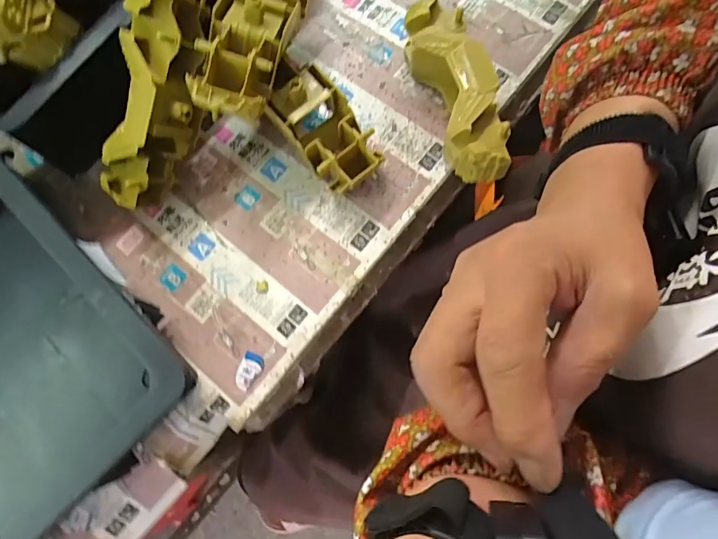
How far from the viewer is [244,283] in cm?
38.5

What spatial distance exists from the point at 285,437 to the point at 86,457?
0.244 meters

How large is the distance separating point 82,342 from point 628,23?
446 millimetres

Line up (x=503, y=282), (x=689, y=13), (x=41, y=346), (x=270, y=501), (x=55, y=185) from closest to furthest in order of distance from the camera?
1. (x=503, y=282)
2. (x=689, y=13)
3. (x=41, y=346)
4. (x=55, y=185)
5. (x=270, y=501)

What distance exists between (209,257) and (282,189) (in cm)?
8.9

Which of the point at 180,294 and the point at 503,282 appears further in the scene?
the point at 180,294

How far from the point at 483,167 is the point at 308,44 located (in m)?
0.211

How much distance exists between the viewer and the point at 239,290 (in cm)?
38.2

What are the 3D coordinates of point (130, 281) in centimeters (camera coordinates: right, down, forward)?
(-20.1, 1.0, 38.5)

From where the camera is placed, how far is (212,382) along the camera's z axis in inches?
14.29

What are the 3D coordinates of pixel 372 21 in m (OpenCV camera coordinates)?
(0.012, -0.235, 0.425)

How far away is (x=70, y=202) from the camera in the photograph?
0.402m

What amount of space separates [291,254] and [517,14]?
305mm

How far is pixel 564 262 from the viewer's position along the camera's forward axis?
7.46 inches

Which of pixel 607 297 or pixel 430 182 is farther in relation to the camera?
pixel 430 182

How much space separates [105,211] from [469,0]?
0.397 meters

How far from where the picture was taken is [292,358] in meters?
0.367

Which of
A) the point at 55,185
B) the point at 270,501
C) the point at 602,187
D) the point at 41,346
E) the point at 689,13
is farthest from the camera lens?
the point at 270,501

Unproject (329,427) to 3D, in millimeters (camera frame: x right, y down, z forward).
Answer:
(-35, 181, 521)

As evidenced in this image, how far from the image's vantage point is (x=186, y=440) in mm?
361

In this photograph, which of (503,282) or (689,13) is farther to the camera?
(689,13)

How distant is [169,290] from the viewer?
0.383 meters

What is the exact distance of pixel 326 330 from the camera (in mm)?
376
